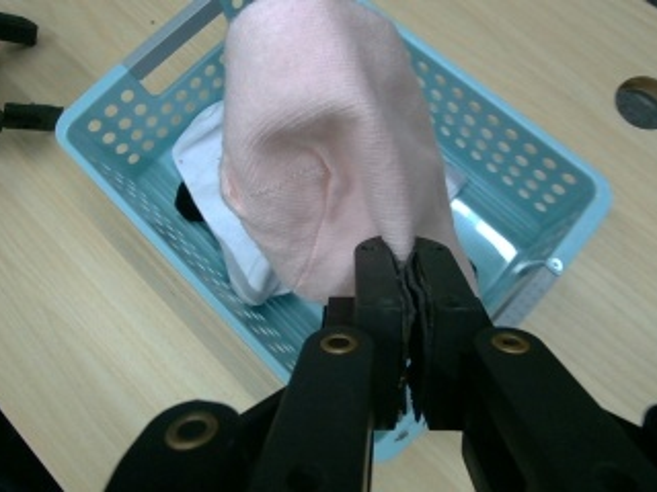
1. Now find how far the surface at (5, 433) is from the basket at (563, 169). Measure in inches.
17.3 inches
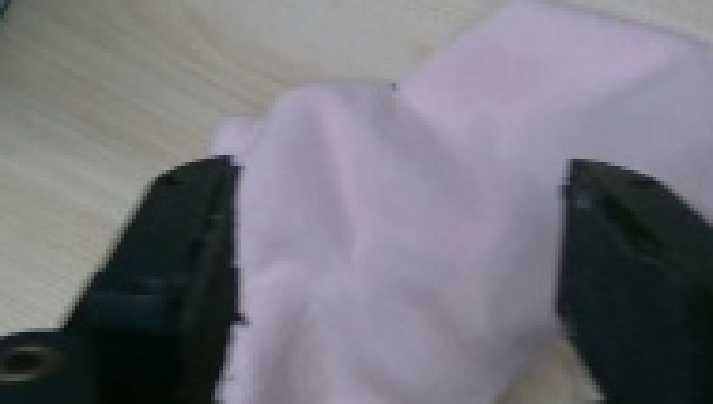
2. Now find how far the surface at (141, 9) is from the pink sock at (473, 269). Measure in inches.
4.2 inches
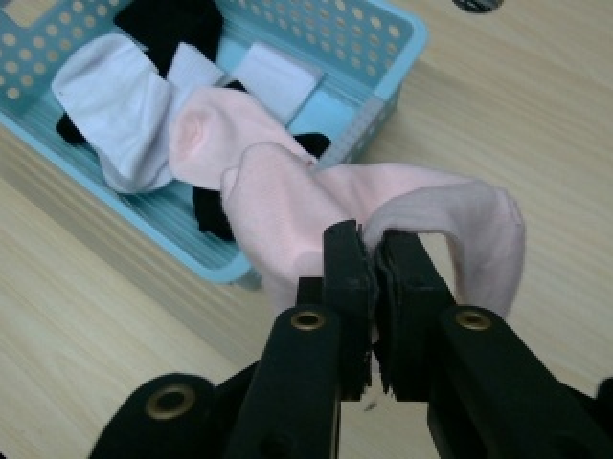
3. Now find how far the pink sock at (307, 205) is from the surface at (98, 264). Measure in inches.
10.0 inches
